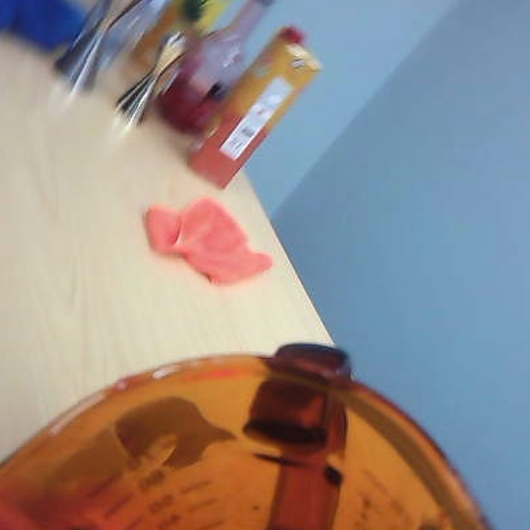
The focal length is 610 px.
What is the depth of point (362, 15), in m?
2.199
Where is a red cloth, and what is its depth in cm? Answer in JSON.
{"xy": [202, 234], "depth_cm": 75.0}
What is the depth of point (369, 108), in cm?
245.6
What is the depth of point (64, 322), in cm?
53.3
